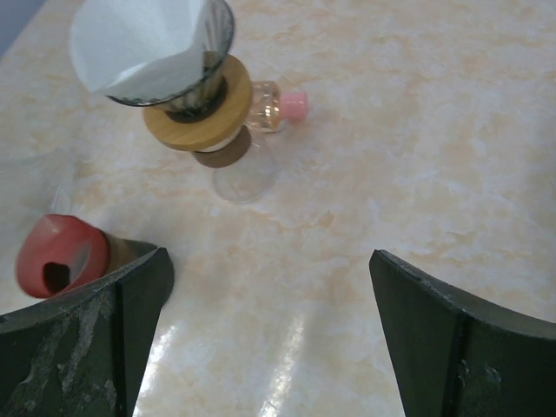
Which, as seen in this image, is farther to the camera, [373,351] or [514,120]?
[514,120]

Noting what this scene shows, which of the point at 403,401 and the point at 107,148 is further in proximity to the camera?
the point at 107,148

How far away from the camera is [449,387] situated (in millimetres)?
84

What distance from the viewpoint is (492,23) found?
0.432 meters

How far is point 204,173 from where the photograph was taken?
1.437 ft

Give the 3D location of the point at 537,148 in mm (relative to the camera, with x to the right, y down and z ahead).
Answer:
(279, -68, 362)

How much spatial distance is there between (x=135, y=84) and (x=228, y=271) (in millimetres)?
227

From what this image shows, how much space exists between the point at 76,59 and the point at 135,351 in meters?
0.197

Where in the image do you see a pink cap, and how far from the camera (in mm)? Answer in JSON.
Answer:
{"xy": [282, 108], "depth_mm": 405}

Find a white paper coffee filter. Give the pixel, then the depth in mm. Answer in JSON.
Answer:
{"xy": [140, 44], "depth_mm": 240}

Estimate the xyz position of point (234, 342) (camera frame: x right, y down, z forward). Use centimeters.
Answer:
(-4.5, 13.7, 35.3)

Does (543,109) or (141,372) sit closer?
(141,372)

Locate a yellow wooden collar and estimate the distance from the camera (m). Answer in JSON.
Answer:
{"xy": [204, 122], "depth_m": 0.281}

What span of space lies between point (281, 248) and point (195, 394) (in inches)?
6.82

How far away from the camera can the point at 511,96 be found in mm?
390

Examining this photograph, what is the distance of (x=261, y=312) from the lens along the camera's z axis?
1.177ft

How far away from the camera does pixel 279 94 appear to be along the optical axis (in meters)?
0.409

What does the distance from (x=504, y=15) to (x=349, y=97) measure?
0.226m

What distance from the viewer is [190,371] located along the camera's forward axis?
35.1 centimetres

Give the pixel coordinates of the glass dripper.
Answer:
(221,29)

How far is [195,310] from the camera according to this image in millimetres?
374
